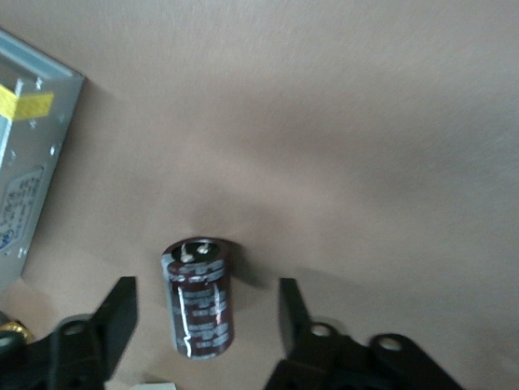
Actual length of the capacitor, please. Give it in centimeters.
5.3
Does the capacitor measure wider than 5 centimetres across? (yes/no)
No
